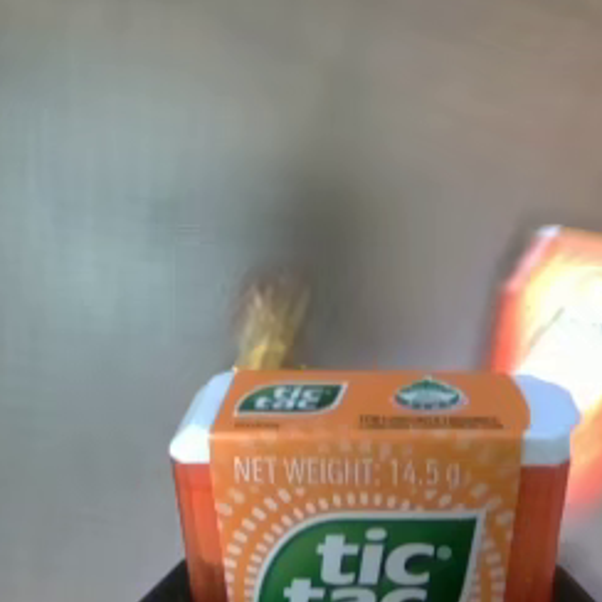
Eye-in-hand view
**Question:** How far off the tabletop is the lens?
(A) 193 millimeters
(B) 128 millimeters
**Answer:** (A)

